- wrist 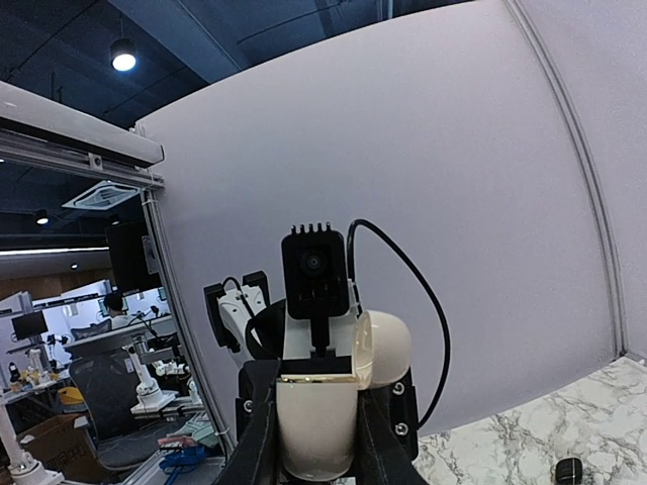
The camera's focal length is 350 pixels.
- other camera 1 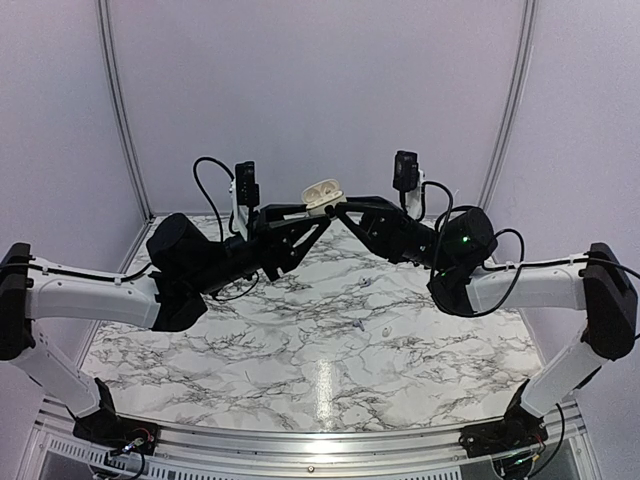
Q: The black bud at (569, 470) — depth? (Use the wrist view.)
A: Around 33.8cm.
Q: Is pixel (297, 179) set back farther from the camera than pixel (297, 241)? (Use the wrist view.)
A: Yes.
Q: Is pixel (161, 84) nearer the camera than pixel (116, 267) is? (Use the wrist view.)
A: No.
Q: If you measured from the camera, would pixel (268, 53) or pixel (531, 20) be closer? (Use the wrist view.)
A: Pretty sure it's pixel (531, 20).
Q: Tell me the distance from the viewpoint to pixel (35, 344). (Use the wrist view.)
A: Pixel (35, 344) sits about 245.1cm away.
